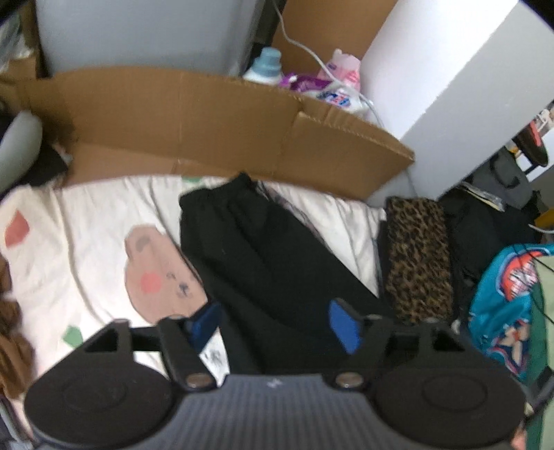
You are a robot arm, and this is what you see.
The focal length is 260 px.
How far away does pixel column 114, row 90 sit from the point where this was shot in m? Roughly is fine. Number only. 0.35
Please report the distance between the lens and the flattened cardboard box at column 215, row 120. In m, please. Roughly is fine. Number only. 0.42
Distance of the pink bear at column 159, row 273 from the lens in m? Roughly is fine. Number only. 0.39
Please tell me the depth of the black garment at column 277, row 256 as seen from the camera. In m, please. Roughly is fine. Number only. 0.42
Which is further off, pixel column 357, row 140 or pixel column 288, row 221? pixel column 288, row 221
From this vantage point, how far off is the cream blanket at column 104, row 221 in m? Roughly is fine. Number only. 0.39
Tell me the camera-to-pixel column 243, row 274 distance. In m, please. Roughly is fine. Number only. 0.40
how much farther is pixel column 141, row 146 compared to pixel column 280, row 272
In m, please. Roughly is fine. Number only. 0.07
